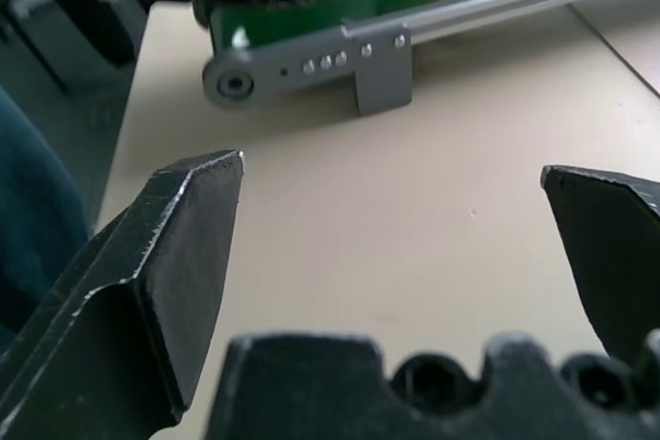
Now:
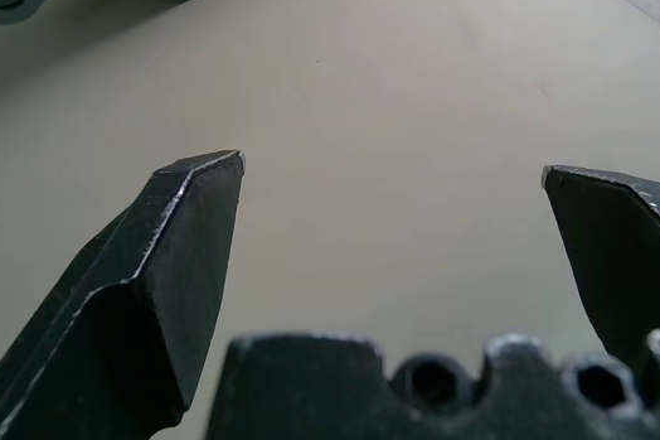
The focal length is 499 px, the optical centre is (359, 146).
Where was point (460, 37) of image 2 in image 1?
hidden
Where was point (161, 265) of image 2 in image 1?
on the gripper
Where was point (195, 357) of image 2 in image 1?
on the gripper
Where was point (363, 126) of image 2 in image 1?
[506, 289]
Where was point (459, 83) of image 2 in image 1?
hidden
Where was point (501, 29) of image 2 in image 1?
hidden
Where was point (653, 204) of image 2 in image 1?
on the gripper
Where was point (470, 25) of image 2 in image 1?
hidden
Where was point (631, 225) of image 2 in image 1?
on the gripper
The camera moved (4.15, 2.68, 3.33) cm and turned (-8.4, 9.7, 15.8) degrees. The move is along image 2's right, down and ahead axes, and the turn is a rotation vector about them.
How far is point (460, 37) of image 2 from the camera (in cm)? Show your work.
Same point in image 1: hidden, so can't triangulate
Estimated depth: about 26.3 cm
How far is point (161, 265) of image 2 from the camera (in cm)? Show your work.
Same point in image 1: it moves with the camera, so can't triangulate
Estimated depth: about 6.3 cm
